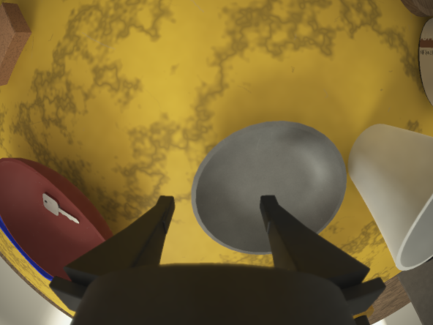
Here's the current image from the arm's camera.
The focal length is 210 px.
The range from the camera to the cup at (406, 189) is 2.6 inches.
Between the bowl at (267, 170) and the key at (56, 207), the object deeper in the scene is the key.
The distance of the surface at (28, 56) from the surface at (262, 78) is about 7.6 inches.
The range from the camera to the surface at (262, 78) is 4.5 inches.
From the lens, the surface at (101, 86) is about 4.7 inches away.
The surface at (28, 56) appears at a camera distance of 4.2 inches.
